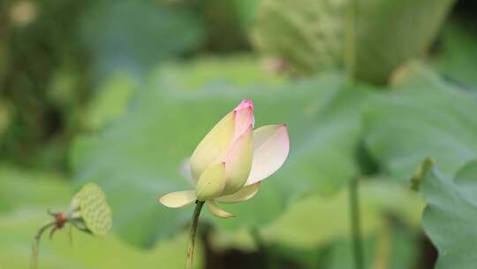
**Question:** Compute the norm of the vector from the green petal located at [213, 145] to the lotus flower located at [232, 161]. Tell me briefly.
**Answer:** Straight line: 0.04 m.

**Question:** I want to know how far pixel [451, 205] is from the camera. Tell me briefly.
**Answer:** It's about 1.74 m away.

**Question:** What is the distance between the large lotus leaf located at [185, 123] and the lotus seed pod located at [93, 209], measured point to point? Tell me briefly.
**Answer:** The distance is about 1.18 m.

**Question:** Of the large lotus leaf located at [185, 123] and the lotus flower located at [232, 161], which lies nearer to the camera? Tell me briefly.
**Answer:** It's the lotus flower.

